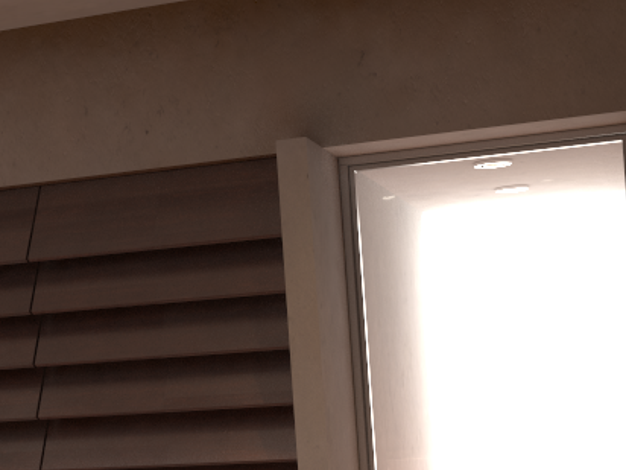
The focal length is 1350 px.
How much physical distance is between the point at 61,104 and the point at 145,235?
0.60m

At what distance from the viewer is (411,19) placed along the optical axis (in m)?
4.61

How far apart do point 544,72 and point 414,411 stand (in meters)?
1.23

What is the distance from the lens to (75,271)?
481 centimetres

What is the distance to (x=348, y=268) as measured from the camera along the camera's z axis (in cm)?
485

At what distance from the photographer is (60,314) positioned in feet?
15.9

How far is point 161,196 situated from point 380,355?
96cm

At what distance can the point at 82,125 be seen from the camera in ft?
15.9

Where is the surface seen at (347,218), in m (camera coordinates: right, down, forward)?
(0.12, -0.06, 4.87)

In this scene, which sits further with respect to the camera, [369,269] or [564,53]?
[369,269]

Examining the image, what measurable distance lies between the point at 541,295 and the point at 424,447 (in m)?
0.66

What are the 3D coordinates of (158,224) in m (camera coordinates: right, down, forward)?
(-0.54, -0.04, 4.72)

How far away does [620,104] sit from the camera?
4.44 meters

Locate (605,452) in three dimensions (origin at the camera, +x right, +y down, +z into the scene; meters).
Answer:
(0.98, 0.74, 4.64)

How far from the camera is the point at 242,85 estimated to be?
4728mm

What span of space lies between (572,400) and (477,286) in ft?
1.65

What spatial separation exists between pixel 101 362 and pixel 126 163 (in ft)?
2.36

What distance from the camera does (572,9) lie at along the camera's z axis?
4.50 metres

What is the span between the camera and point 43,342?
478 cm
